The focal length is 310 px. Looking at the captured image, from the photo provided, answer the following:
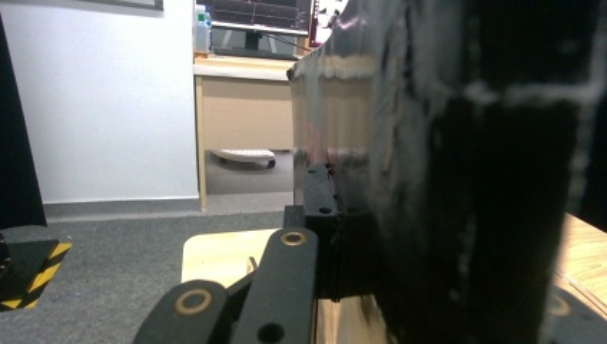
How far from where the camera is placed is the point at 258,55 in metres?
1.606

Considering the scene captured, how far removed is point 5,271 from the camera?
1116 mm

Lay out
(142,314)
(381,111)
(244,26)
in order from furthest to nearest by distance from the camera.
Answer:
(244,26) > (142,314) > (381,111)

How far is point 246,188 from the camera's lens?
1.837 m

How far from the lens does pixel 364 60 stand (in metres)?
0.072

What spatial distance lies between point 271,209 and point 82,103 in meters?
0.967

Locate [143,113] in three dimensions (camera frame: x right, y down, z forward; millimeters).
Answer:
(-696, -252, 1343)

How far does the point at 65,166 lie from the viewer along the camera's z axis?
1351mm

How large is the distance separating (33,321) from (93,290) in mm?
169

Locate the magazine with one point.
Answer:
(430, 179)

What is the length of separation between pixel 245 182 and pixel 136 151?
662 millimetres

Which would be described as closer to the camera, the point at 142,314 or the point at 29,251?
the point at 142,314

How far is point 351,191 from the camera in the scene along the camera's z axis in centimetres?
8.3

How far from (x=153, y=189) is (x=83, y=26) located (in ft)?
2.393

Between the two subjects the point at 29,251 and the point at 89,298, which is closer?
the point at 89,298

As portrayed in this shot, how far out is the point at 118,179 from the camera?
1.439m

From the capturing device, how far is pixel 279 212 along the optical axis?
164.9 centimetres

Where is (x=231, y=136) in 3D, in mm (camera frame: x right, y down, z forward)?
(-355, -171, 1516)
